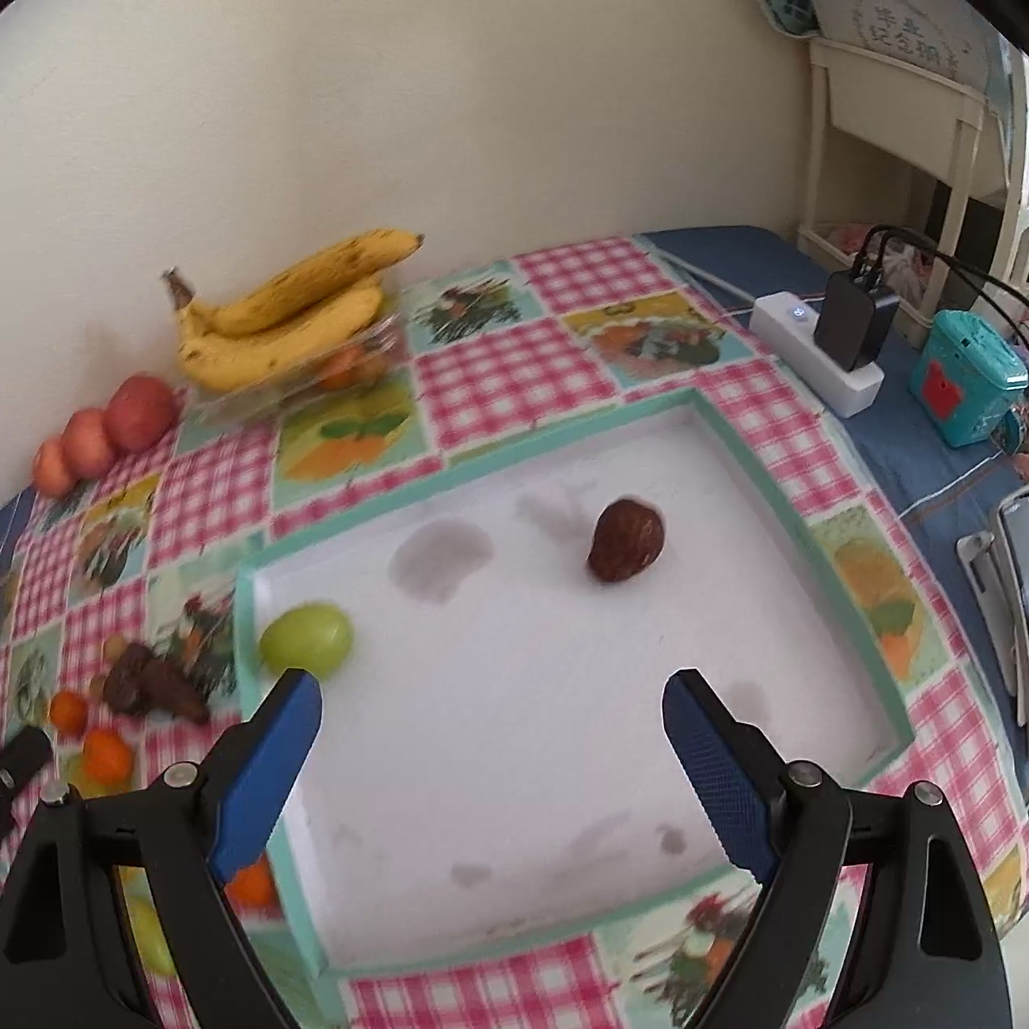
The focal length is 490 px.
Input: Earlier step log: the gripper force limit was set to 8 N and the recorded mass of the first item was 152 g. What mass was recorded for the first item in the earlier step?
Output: The recorded mass of the first item was 152 g.
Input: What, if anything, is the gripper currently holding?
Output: Nothing; the jaws are empty.
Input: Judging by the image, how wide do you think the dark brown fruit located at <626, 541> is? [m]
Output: 0.033 m.
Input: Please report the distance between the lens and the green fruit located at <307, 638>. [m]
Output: 0.217 m.
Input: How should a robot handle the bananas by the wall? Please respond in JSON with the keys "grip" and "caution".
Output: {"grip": "gentle, around the middle or near the stem", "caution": "avoid squeezing, as the fruit bruises easily"}
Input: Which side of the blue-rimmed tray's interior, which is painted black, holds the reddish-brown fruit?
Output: The tray's interior is white rather than black, and the reddish-brown fruit lies toward its far right side.
